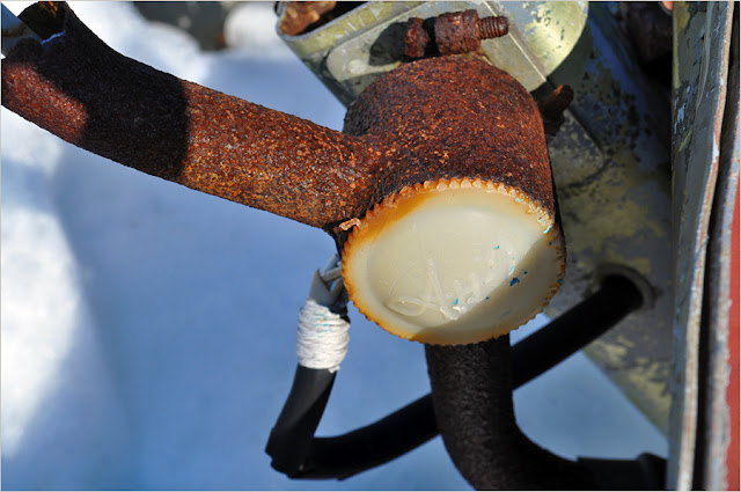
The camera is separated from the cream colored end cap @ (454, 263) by 19 inches.
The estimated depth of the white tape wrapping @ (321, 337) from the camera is 22 inches.
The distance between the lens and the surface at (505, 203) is 19 inches.
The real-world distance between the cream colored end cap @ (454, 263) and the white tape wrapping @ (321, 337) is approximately 5 inches.
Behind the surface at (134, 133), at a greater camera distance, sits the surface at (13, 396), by 14 inches.
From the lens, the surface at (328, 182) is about 19 inches away.
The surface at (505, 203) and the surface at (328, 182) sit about 3 inches from each other.
